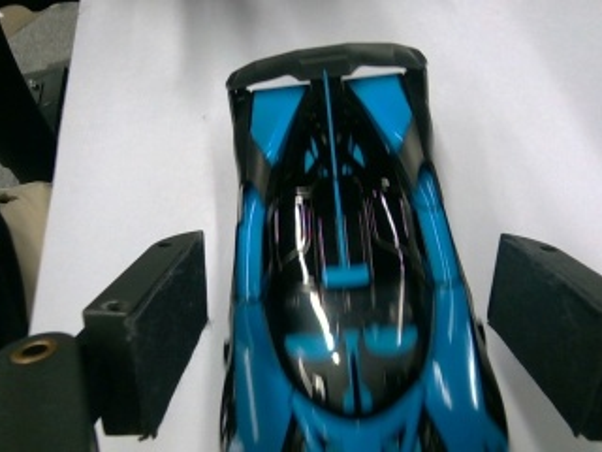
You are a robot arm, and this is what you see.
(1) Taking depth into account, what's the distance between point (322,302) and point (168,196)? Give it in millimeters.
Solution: 88mm.
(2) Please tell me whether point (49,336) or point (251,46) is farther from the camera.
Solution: Point (251,46).
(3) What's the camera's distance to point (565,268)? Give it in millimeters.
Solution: 76mm.
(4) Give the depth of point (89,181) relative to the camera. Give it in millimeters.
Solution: 173mm.
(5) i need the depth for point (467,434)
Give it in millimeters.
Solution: 90mm.
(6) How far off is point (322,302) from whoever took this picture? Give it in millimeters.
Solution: 108mm.
